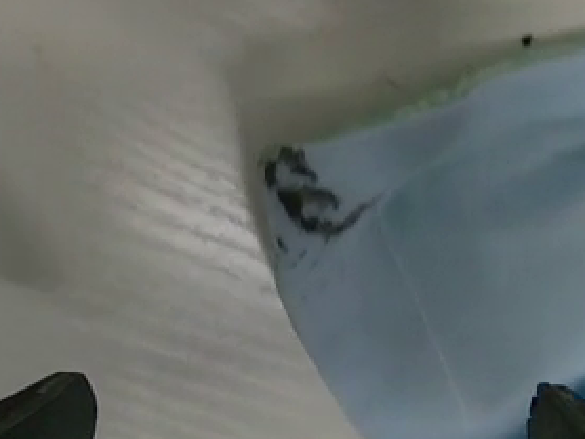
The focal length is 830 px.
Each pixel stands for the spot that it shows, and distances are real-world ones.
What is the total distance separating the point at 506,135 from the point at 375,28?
3.6 cm

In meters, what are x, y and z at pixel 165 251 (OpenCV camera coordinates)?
(-0.024, 0.006, 0.160)

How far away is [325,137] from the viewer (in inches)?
6.06

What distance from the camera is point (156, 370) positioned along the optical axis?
0.178 metres

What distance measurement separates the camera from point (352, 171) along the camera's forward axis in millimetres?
158

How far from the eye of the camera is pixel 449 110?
0.156 meters

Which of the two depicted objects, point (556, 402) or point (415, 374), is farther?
point (415, 374)

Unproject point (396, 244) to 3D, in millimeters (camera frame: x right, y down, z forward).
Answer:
(22, 5, 170)

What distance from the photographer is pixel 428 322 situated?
0.179 meters

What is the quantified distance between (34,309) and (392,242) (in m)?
0.072

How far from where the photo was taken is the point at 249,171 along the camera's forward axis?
0.155m

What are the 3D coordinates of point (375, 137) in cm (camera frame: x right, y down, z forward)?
(1.6, -1.5, 15.5)

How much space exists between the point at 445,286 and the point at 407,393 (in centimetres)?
3.1

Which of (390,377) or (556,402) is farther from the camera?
(390,377)

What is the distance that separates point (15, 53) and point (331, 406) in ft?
0.363

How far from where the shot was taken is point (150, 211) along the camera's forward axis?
0.506ft

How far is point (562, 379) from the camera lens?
0.577 feet

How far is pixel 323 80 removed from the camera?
0.148 meters
